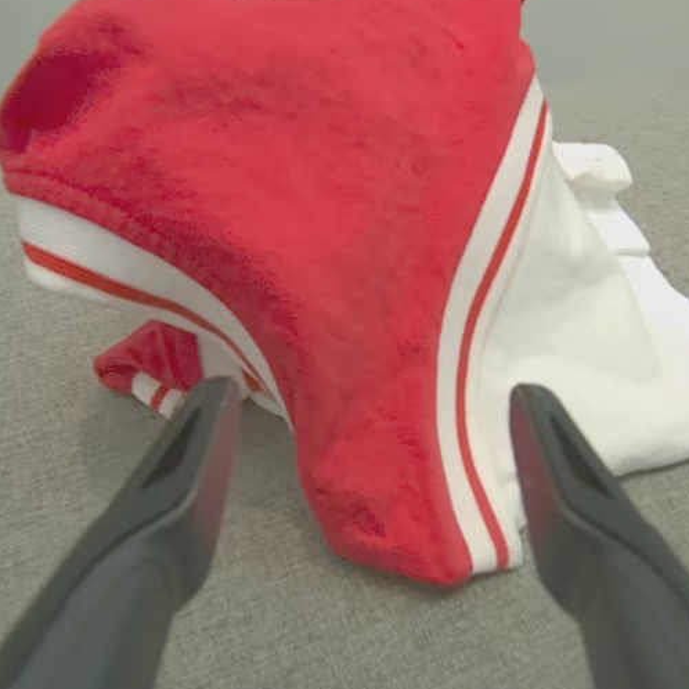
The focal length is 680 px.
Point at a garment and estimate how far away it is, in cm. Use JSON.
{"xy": [288, 176], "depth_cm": 14.5}
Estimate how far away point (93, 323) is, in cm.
23.3
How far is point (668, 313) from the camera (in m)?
0.228
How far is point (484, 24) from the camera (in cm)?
18.3
